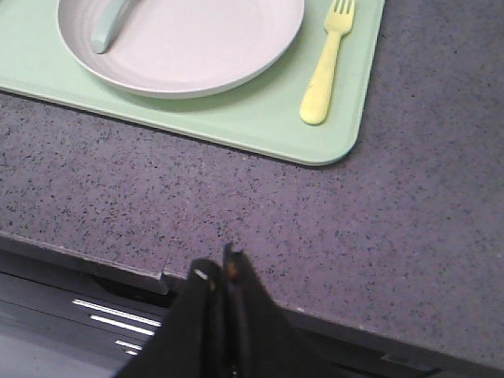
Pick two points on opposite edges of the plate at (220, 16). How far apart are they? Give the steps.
Actual size ≈ 21.3 cm
Edge pixels: (58, 26), (300, 26)
Size in the image = 300 − 58 = 242 px
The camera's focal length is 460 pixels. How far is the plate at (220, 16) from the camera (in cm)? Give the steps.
Depth = focal length × actual size / size in the image = 460 × 21.3 / 242 = 40.5 cm
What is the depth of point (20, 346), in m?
1.139
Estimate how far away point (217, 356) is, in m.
0.086
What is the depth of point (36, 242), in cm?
33.3
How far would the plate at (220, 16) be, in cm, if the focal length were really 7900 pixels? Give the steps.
Depth = focal length × actual size / size in the image = 7900 × 21.3 / 242 = 695.3 cm
